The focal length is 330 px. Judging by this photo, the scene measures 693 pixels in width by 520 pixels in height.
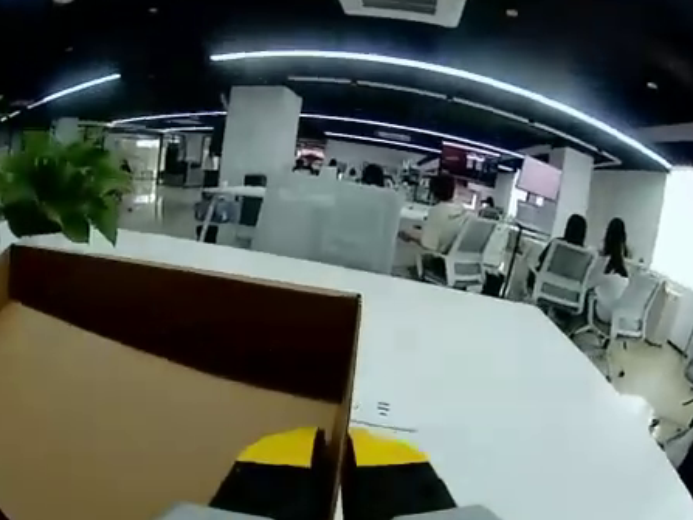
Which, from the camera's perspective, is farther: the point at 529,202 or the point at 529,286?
the point at 529,202

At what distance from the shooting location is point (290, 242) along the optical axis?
1016mm

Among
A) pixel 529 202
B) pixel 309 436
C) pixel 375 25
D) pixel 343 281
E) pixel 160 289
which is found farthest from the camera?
pixel 529 202

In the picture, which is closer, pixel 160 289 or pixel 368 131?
pixel 160 289

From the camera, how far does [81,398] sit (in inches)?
4.99

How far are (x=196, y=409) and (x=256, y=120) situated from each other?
216.61 inches

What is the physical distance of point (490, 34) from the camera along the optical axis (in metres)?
2.23

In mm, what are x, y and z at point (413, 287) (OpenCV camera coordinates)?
(177, 72, 853)

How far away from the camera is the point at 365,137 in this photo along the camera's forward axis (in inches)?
181.73

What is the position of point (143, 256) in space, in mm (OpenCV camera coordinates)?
(-531, -17, 739)

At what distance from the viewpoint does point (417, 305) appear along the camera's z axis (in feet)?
2.40

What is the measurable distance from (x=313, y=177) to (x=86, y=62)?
4282 millimetres

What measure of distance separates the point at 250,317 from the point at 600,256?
2.74 metres

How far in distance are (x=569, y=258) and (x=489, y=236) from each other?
70.4cm

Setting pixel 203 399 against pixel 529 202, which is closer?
pixel 203 399

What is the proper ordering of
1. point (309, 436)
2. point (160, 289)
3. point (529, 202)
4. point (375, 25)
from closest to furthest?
point (309, 436)
point (160, 289)
point (375, 25)
point (529, 202)

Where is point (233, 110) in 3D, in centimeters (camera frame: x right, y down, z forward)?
(-181.6, -250.6, 478.1)

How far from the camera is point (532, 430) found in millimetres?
339

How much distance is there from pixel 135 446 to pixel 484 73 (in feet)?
13.18

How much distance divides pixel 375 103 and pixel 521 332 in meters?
4.85

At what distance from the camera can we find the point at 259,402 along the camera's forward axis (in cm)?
14.7

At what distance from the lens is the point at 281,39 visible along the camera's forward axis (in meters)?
2.89

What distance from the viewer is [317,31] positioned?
2.70 metres
